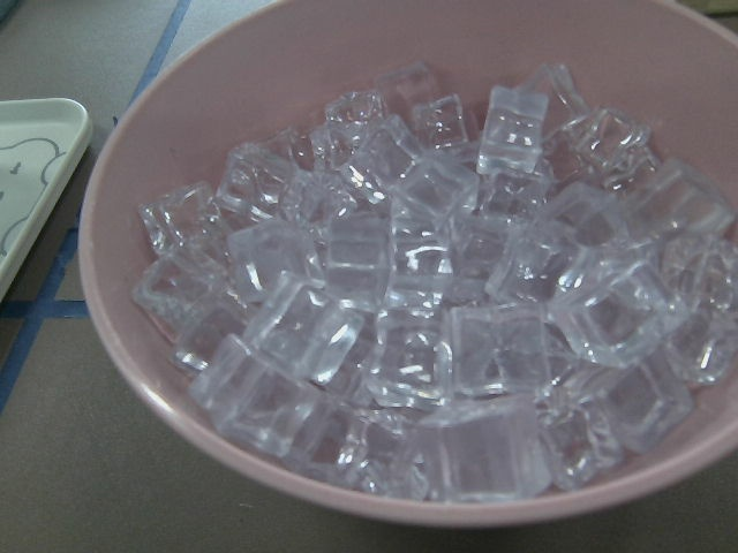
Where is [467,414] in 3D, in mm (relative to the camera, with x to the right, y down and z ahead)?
(23, 31, 125)

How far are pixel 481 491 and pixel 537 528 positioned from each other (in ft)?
0.264

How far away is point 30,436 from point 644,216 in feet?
0.815

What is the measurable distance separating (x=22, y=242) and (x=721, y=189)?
0.304 meters

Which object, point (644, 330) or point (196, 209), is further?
point (196, 209)

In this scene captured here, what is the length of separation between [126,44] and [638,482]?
1.397ft

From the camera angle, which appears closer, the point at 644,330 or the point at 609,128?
the point at 644,330

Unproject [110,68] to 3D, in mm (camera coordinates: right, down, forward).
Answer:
(-181, -148, 374)

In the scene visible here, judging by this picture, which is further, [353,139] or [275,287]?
[353,139]

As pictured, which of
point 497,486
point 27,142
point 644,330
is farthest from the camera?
point 27,142

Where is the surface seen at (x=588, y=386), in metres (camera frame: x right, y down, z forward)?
(0.056, 0.027, 0.137)

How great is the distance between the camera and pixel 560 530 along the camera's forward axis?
0.179 meters

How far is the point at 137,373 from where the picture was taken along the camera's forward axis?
11.5cm

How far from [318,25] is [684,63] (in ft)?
0.430

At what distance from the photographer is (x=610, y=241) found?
0.580 feet

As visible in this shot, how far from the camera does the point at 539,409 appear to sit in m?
0.135

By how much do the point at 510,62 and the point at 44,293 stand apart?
0.240 m

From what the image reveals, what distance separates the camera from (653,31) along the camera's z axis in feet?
0.597

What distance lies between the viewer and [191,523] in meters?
0.192

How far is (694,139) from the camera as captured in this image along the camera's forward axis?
18.1cm

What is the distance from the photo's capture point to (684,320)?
140mm

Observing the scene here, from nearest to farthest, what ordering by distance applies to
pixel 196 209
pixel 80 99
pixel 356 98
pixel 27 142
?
pixel 196 209 → pixel 356 98 → pixel 27 142 → pixel 80 99

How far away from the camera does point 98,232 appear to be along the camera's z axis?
0.149 metres
